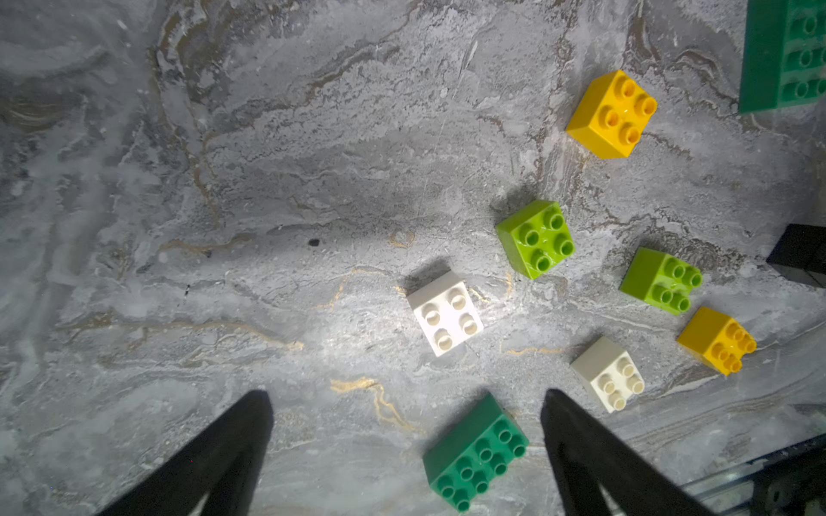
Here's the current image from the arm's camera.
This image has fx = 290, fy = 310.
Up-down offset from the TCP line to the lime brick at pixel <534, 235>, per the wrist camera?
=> 22 millimetres up.
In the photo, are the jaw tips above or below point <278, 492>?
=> Above.
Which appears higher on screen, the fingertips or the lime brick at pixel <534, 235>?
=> The lime brick at pixel <534, 235>.
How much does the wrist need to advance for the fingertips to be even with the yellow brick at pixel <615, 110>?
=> Approximately 107 millimetres.
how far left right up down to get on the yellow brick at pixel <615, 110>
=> 111 millimetres to the right; 80 millimetres up.
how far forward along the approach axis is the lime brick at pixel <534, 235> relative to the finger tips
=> Approximately 84 millimetres.
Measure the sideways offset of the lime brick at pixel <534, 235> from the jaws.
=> 70 millimetres to the right.
